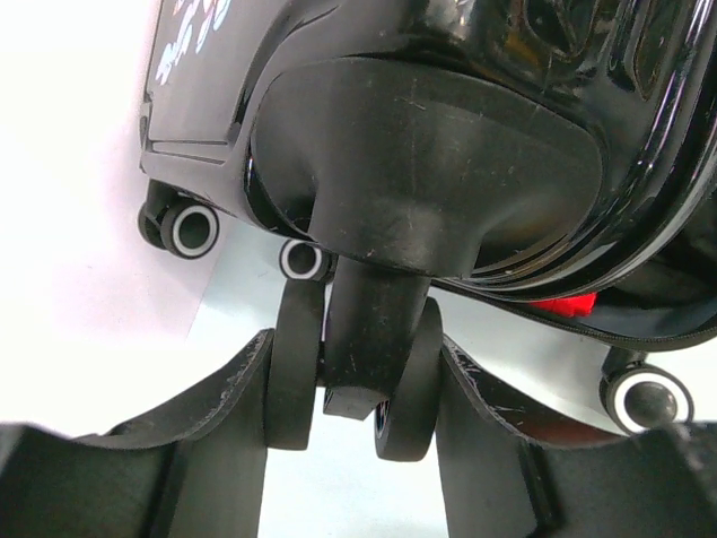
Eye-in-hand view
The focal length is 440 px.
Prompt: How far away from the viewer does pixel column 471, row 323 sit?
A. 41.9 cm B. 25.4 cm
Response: A.

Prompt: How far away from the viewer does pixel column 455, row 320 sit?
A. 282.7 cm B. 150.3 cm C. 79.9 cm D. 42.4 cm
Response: D.

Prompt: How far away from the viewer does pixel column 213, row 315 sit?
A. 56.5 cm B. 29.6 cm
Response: A.

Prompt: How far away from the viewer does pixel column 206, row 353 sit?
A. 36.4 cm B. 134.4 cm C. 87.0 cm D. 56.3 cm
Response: D.

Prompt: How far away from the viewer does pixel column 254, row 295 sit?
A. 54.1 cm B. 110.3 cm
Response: A.

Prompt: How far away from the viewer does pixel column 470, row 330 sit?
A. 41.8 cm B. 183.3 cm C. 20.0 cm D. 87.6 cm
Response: A.

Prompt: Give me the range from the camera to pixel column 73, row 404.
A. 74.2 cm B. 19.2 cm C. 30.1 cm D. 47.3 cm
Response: D.

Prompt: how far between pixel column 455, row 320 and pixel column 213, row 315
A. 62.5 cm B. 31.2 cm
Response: B.

